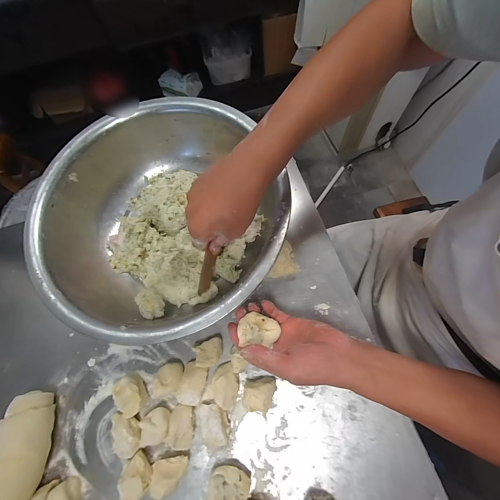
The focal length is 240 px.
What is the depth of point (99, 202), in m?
0.335
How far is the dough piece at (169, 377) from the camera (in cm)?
35.4
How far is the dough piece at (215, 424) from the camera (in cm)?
33.5
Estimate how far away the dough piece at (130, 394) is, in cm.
35.4
